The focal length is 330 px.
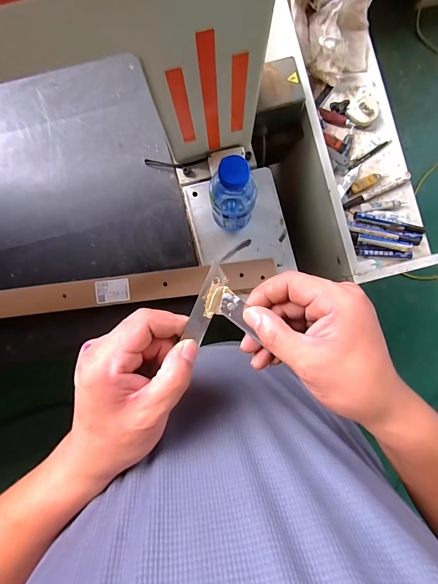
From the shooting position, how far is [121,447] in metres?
0.233

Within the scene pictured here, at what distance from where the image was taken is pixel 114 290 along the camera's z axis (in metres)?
0.595

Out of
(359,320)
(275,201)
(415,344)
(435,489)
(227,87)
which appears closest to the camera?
(359,320)

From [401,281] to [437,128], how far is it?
0.697m

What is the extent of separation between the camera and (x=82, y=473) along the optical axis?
9.68 inches

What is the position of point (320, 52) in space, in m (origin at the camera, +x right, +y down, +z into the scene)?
(0.220, -0.519, 0.693)

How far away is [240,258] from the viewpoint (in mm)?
605

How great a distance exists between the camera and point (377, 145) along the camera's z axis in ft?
2.389

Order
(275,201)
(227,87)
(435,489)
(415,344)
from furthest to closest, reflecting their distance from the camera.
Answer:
1. (415,344)
2. (275,201)
3. (227,87)
4. (435,489)

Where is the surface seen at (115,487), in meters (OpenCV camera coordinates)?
(-0.076, 0.143, 0.252)

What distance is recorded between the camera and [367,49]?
735 mm

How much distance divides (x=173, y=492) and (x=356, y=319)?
0.168 meters

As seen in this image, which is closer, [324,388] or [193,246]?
[324,388]

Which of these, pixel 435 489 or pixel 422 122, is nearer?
pixel 435 489

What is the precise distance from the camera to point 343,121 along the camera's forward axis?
0.730 meters

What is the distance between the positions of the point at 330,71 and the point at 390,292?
958mm

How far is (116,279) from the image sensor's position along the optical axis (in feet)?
1.955

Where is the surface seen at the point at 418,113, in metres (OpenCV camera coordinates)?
(0.882, -0.790, 1.409)

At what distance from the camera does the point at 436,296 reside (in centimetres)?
133.9

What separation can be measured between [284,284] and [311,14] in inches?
28.94

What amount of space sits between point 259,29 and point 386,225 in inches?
20.16

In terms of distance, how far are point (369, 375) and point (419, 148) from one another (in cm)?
156.1

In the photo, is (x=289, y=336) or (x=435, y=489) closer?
(x=289, y=336)
